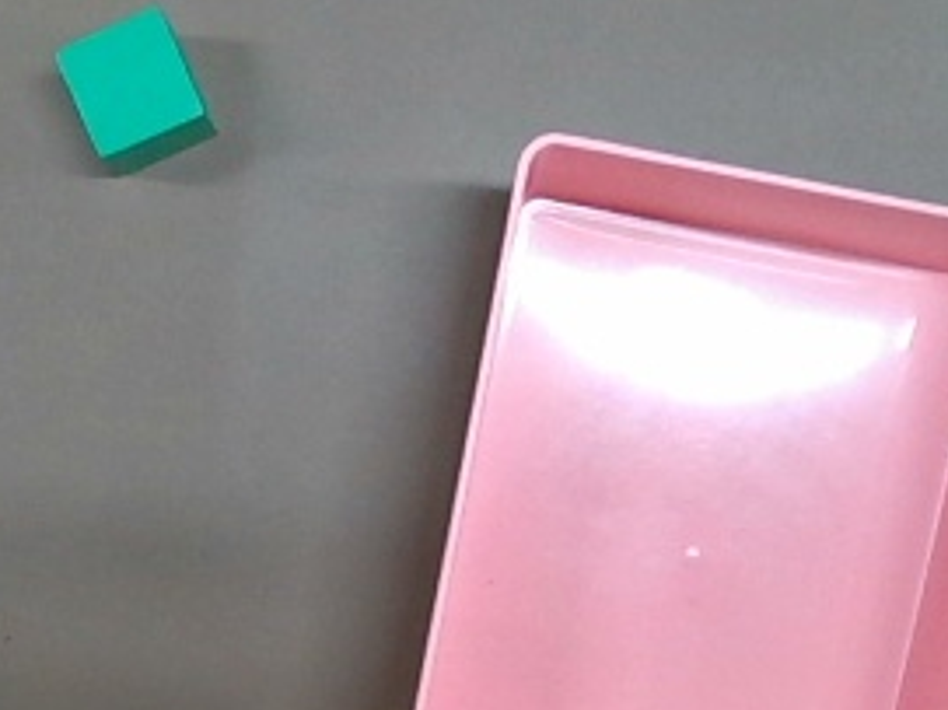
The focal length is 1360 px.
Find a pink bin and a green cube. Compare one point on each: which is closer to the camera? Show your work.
Pink bin: pixel (785, 414), depth ≈ 62.3 cm
Green cube: pixel (131, 82), depth ≈ 56.3 cm
Compare the depths: 56.3 < 62.3
Closer: green cube
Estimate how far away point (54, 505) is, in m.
0.64
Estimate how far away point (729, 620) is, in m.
0.64
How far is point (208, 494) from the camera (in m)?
0.64
